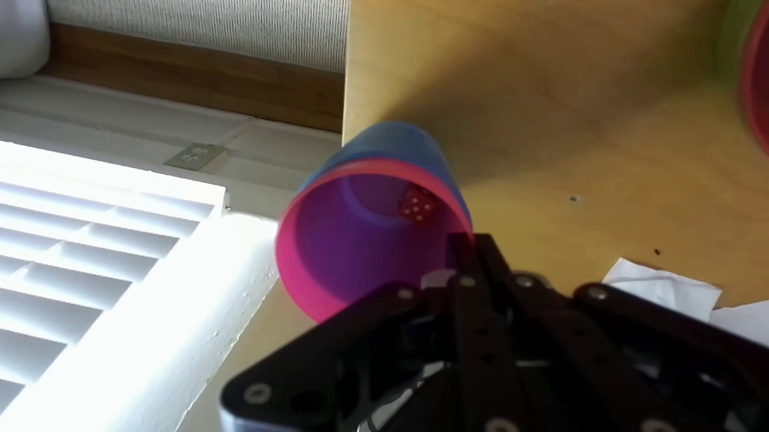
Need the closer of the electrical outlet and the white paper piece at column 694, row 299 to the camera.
the white paper piece
